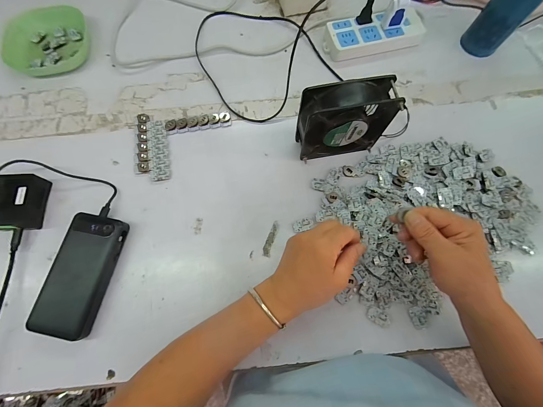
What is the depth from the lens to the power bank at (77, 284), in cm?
33.9
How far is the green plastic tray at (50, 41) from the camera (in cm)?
45.9
